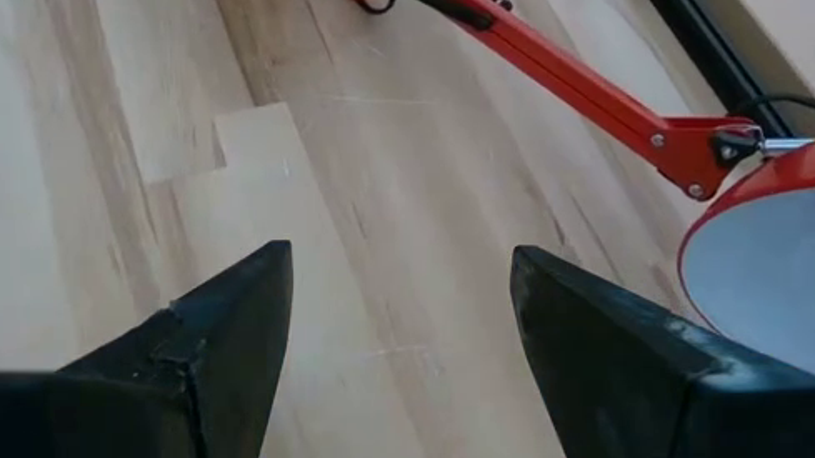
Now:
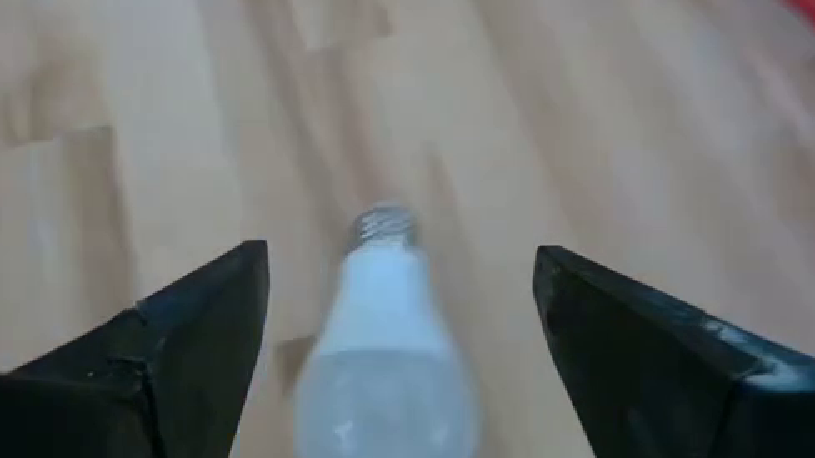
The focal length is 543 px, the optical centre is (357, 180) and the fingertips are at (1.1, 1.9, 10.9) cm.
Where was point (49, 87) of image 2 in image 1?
out of view
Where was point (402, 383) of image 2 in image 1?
out of view
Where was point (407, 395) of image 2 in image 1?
out of view
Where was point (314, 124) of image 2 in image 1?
[150, 252]
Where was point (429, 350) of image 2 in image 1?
out of view
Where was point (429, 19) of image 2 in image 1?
[261, 149]
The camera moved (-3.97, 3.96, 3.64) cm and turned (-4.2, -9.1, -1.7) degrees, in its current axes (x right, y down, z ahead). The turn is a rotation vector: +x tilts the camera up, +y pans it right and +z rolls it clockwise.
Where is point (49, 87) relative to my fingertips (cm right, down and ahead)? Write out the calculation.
Match in image 1: out of view, so can't triangulate
Depth ≈ 23.9 cm
Right of the camera = (x - centre x) · depth / focal length = (49 - 357) · 23.9 / 543 = -13.6 cm
Down from the camera = (y - centre y) · depth / focal length = (87 - 180) · 23.9 / 543 = -4.1 cm
From the fingertips = (right, down, depth) - fingertips = (-13.6, -4.1, 23.9) - (1.1, 1.9, 10.9) = (-14.7, -6.0, 13.0) cm
Would the fingertips close on that exact spot? no
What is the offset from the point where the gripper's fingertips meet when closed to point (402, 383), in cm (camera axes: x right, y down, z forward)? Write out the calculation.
Match in image 1: out of view, so can't triangulate
Depth ≈ 15.6 cm
Right of the camera = (x - centre x) · depth / focal length = (402 - 357) · 15.6 / 543 = 1.3 cm
Down from the camera = (y - centre y) · depth / focal length = (383 - 180) · 15.6 / 543 = 5.8 cm
From the fingertips = (right, down, depth) - fingertips = (1.3, 5.8, 15.6) - (1.1, 1.9, 10.9) = (0.2, 3.9, 4.7) cm
Would the fingertips close on that exact spot? no
